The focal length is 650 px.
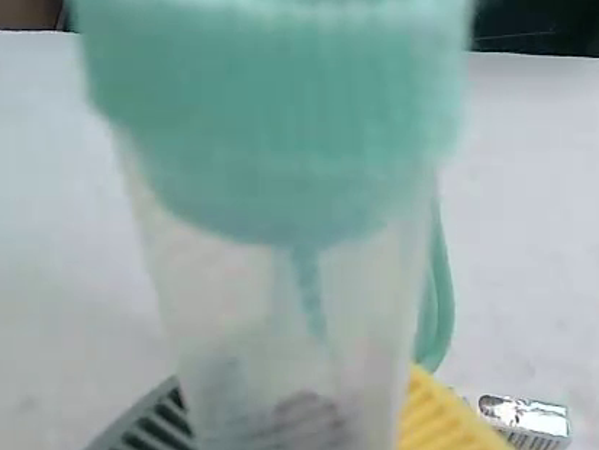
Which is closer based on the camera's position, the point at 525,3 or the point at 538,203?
the point at 538,203

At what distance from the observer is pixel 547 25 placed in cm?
61.3

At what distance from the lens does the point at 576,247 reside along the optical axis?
0.344 metres

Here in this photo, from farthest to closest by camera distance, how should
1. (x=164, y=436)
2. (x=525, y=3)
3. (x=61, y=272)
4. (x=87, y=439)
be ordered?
(x=525, y=3)
(x=61, y=272)
(x=87, y=439)
(x=164, y=436)

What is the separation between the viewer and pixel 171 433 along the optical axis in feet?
0.451

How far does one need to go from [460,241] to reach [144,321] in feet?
0.539

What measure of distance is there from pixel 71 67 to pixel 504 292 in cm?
30.7

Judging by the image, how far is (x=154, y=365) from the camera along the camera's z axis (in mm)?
278

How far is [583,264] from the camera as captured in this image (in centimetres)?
33.5

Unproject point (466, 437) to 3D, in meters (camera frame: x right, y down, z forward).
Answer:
(0.035, 0.044, 0.136)

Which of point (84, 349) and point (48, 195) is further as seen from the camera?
point (48, 195)

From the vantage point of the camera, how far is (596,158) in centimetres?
40.1

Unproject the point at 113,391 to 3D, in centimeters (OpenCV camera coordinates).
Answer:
(-7.5, 6.7, 26.8)

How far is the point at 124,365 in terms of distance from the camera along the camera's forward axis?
0.277 meters

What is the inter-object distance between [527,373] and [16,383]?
21.3 centimetres

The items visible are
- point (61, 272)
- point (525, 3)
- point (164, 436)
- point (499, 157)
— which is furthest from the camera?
point (525, 3)

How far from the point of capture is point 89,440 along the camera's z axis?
0.827 feet

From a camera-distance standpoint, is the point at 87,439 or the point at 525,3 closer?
the point at 87,439

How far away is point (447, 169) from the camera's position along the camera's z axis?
1.263 ft

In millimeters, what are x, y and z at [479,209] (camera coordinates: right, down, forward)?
(100, -8, 360)

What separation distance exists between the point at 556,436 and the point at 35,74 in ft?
1.197
